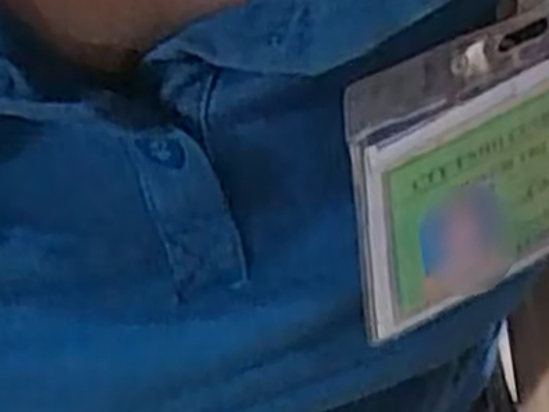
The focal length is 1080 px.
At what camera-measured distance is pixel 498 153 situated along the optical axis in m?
0.276

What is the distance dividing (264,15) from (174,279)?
7.1cm

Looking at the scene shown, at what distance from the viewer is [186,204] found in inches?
10.51

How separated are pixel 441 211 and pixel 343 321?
3.9cm

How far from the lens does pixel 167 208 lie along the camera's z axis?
0.267 metres

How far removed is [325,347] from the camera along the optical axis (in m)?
0.288

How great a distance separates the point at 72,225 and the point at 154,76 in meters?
0.041

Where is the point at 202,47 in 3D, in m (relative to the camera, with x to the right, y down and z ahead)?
(-0.016, -0.036, 0.251)

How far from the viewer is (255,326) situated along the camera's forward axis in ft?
0.931

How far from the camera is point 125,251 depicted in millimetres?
269

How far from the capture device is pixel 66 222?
0.860 ft

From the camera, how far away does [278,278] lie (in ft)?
0.918

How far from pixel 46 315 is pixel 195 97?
0.065 m

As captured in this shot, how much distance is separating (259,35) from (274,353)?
0.088 metres

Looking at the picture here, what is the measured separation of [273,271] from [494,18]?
84 millimetres

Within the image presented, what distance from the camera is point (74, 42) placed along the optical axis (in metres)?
0.253

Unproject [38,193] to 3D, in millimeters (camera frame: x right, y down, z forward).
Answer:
(-56, -3, 258)

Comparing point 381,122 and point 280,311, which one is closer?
point 381,122

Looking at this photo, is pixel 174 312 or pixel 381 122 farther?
pixel 174 312

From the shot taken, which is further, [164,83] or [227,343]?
[227,343]

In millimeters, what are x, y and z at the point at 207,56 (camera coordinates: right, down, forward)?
(-15, -34, 250)
